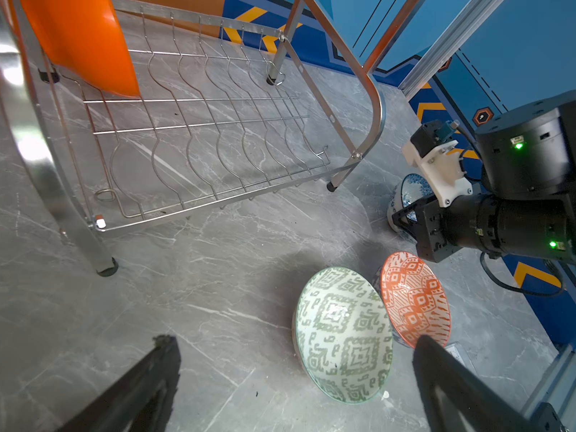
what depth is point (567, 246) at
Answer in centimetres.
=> 18.2 centimetres
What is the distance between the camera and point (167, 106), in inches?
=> 13.4 inches
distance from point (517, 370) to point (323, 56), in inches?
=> 28.3 inches
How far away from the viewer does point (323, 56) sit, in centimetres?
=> 59.1 centimetres
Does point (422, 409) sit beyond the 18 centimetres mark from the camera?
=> yep
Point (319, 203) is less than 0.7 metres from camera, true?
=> yep
